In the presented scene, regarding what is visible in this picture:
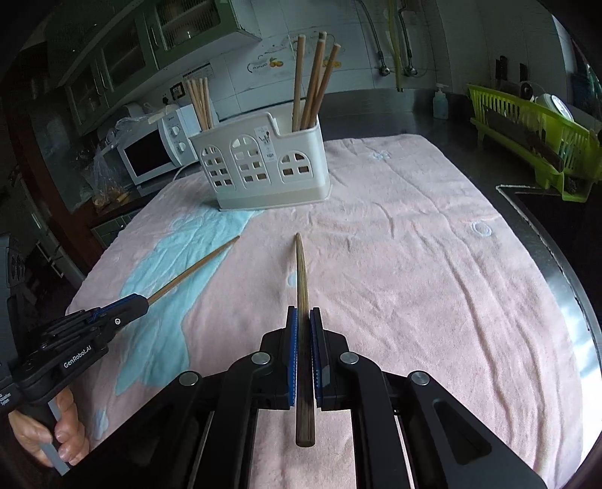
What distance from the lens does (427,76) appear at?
0.713 metres

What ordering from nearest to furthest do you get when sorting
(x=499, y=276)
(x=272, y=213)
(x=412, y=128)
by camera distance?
(x=499, y=276) < (x=272, y=213) < (x=412, y=128)

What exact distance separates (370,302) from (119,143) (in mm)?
1218

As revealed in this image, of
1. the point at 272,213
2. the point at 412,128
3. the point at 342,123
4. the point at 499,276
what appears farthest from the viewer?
the point at 342,123

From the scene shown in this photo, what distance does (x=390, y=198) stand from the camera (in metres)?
0.299

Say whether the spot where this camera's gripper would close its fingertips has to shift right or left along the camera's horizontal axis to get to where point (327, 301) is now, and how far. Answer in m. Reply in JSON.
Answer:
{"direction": "right", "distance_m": 0.024}

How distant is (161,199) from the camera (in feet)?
1.830

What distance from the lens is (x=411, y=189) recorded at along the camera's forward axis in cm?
30.4

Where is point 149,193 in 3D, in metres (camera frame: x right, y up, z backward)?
(-0.609, 0.253, -0.767)

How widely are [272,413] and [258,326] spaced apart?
0.082 metres

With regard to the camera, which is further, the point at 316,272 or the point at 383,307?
the point at 316,272

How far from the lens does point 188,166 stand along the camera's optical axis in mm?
814

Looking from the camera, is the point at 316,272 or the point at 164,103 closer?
the point at 316,272

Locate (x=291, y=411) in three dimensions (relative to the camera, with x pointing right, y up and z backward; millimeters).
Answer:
(-7, -111, -140)

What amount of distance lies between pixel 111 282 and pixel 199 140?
29.5cm

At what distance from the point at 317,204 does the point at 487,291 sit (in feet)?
0.803

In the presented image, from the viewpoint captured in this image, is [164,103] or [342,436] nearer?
[342,436]

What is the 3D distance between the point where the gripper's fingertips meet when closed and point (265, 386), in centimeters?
6.2

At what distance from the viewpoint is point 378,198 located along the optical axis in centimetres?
30.4

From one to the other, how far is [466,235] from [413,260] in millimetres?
82

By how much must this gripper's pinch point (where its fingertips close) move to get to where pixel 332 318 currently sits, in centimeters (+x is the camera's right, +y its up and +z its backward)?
(2.6, -1.6, -6.0)

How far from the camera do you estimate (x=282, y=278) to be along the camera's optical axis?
9.36 inches

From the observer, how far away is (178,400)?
54 millimetres

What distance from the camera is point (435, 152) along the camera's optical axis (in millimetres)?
399

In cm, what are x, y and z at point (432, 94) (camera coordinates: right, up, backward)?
(62.8, 76.4, -76.4)

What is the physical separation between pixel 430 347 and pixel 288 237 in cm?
20.0

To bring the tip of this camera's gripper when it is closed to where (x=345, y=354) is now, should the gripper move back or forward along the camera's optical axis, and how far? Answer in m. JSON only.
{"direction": "back", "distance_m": 0.049}
